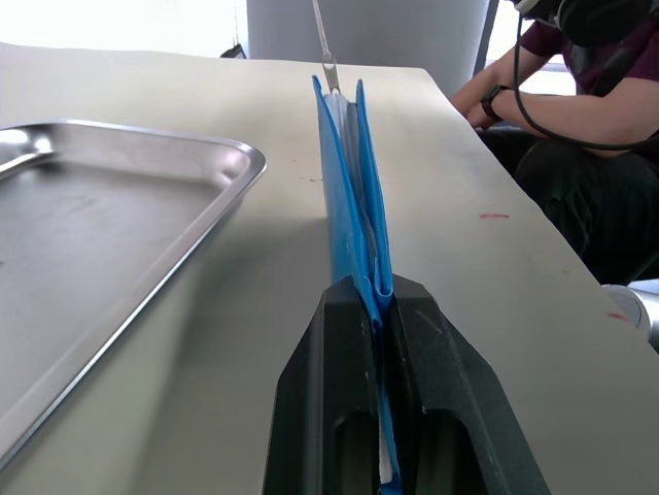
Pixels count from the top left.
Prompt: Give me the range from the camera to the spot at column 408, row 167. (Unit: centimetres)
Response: 33.2 cm.

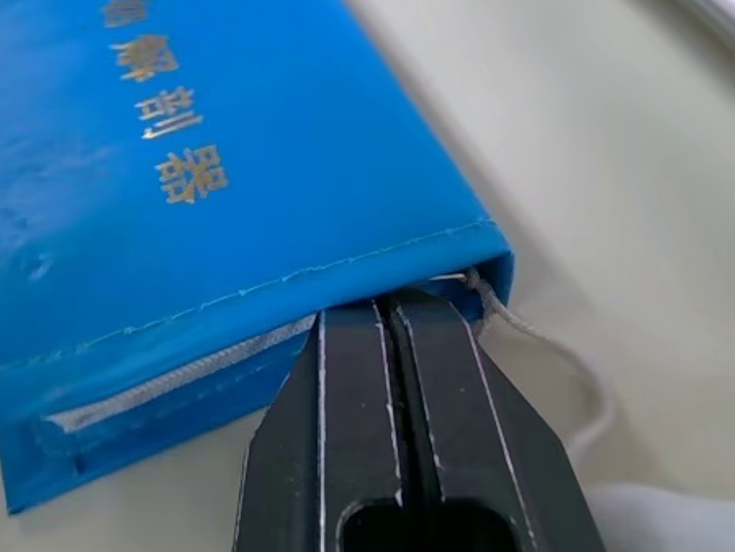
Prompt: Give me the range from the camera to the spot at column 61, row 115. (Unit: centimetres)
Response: 11.7 cm.

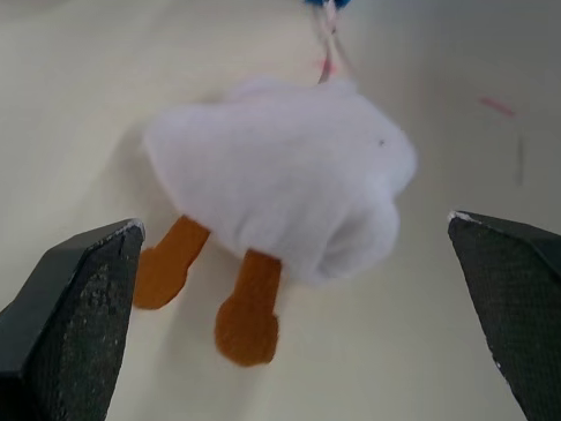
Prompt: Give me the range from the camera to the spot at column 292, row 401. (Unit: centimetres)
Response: 14.1 cm.

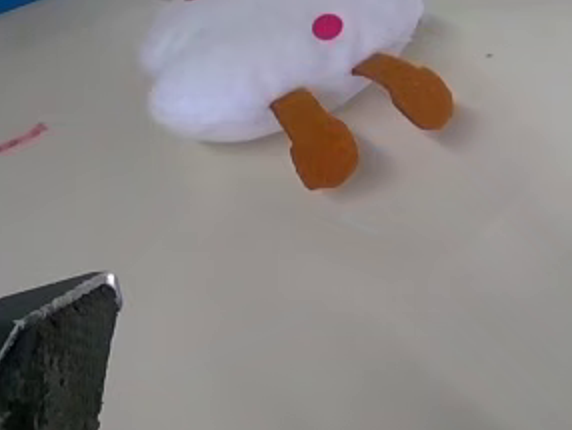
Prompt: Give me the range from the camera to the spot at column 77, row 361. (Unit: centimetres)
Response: 8.8 cm.

